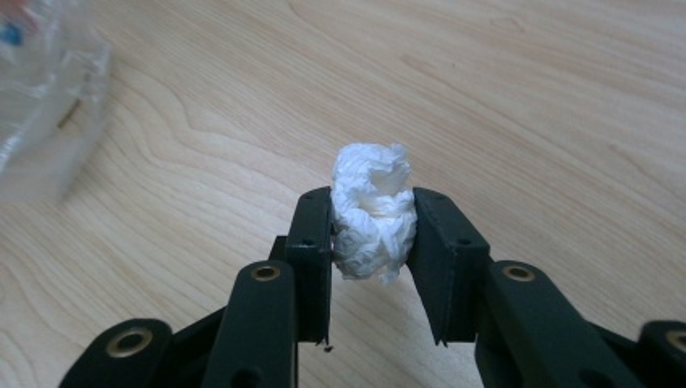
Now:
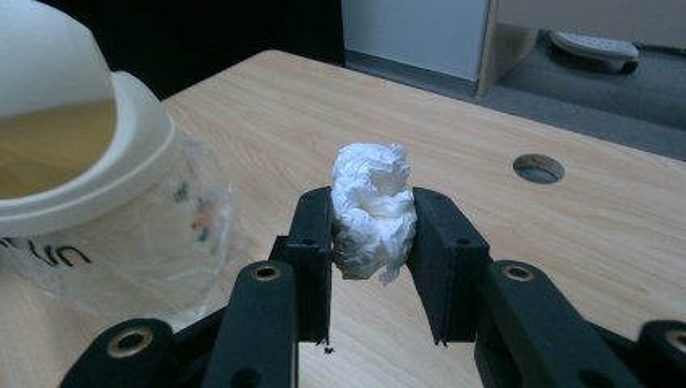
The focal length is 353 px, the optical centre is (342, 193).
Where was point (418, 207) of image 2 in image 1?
on the gripper
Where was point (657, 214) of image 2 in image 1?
out of view
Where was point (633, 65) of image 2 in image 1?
out of view
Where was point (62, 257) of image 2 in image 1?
out of view
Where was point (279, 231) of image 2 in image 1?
[167, 46]
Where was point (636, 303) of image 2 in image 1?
[684, 106]
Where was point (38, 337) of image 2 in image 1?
out of view
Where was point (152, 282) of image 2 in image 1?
out of view
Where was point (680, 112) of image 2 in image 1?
out of view
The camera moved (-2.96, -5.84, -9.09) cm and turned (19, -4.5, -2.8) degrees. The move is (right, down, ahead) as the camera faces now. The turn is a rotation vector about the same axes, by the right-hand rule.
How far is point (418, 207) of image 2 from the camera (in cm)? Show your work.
Same point in image 1: it moves with the camera, so can't triangulate
Depth by eye ≈ 9.6 cm
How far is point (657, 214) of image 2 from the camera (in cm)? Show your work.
Same point in image 1: out of view, so can't triangulate
Depth by eye ≈ 31.1 cm
